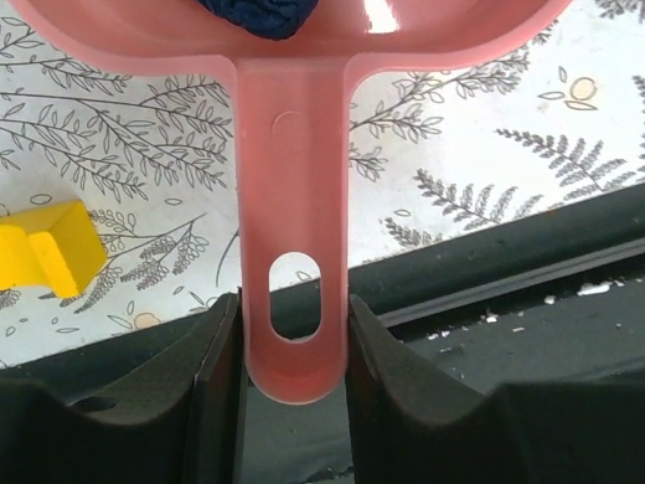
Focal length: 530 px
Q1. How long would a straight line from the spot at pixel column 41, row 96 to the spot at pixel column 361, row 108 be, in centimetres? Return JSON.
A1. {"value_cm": 10}

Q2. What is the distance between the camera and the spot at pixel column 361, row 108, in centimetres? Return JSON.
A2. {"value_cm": 17}

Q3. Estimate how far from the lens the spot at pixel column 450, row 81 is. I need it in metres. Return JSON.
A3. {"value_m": 0.17}

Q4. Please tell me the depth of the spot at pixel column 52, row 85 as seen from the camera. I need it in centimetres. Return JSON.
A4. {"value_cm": 16}

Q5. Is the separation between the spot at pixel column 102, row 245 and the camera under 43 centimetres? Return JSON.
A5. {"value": true}

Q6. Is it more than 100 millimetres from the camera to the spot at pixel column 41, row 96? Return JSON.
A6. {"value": true}

